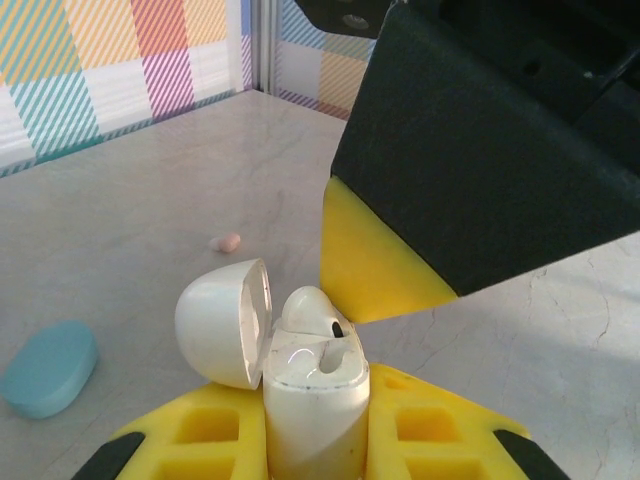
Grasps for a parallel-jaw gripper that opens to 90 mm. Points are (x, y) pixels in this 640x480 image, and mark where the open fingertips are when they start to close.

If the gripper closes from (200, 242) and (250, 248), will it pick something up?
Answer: Yes

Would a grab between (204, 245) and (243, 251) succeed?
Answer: Yes

